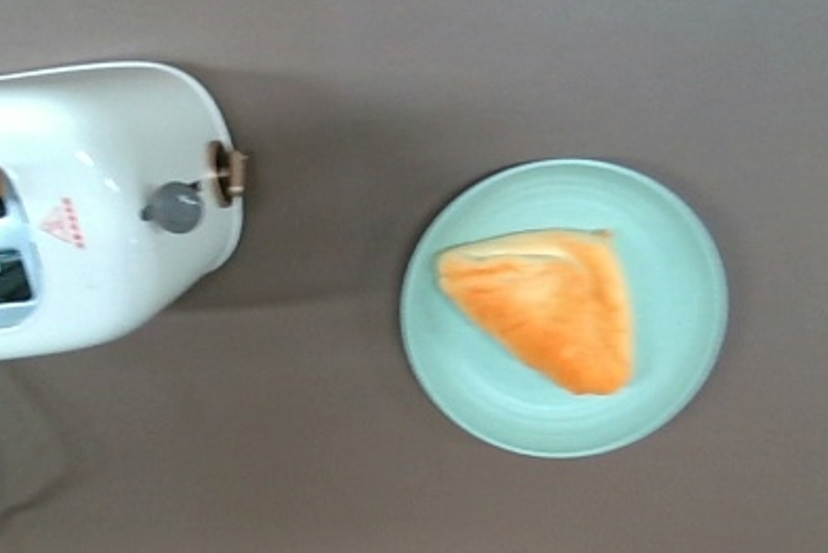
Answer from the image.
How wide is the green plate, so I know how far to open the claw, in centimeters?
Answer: My estimate is 20.5 centimetres.
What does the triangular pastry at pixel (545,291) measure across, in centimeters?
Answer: Around 10.1 centimetres across.
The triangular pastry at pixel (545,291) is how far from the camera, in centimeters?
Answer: Roughly 48.5 centimetres.
